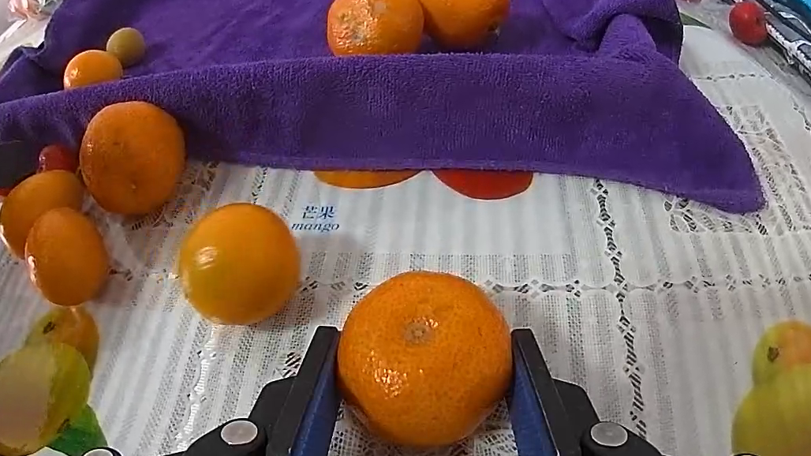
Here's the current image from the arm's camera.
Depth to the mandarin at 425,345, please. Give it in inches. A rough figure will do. 4 inches
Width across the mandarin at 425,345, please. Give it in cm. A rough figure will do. 4 centimeters
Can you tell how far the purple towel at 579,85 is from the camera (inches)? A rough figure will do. 6 inches
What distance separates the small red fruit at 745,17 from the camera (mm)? 229 millimeters
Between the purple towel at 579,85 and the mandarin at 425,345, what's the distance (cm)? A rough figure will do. 10 centimeters
